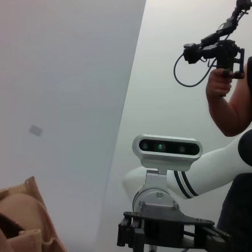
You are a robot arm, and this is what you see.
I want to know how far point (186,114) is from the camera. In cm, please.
178.5 centimeters.
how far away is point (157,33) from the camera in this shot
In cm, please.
172.4 centimeters.
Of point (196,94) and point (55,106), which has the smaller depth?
Point (55,106).
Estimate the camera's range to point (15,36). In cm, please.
85.1 centimeters.
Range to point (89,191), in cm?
82.3 centimeters.
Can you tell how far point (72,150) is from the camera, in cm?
82.8 centimeters.
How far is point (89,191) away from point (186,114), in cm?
106.2 centimeters.
